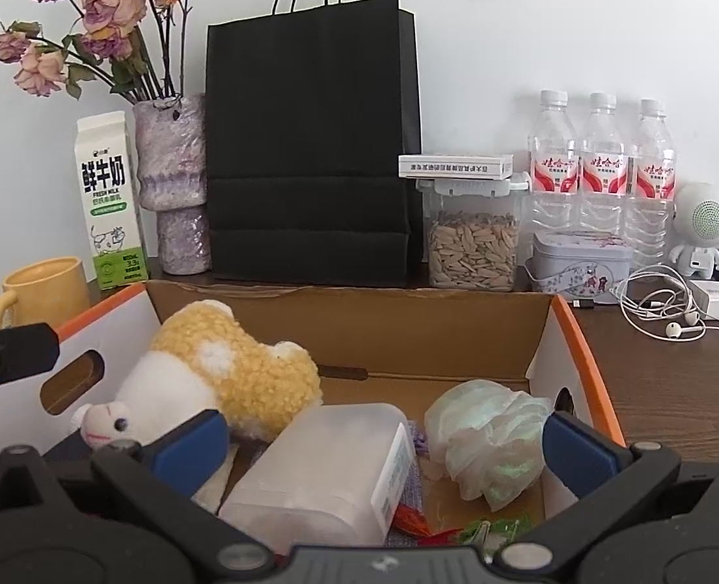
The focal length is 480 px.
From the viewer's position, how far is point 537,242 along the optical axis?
1.609 feet

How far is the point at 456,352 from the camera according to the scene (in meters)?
0.34

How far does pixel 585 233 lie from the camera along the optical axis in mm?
507

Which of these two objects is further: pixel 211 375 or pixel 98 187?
pixel 98 187

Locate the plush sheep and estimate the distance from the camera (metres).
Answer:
(237,378), 0.241 metres

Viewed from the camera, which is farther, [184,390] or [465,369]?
[465,369]

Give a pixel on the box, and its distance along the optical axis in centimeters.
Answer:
(576, 335), 24.5 centimeters

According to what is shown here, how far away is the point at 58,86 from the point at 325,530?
640mm

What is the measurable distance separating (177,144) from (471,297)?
1.437ft

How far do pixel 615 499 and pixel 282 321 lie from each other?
313mm

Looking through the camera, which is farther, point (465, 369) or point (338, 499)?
point (465, 369)

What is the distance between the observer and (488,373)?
339 millimetres

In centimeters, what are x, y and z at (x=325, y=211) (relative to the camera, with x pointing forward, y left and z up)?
(54.5, 3.9, 9.1)

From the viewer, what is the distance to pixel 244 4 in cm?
58.9

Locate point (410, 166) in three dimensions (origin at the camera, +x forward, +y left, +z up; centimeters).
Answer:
(44.0, -4.7, 11.8)

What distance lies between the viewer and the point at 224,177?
1.879ft

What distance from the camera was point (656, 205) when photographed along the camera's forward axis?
49.4 cm

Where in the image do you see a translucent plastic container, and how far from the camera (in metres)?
[331,475], 0.187 metres

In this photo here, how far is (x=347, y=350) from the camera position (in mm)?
358

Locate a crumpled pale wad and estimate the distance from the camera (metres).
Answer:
(487, 436), 0.200 metres

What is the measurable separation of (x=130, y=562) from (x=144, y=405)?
0.559 feet
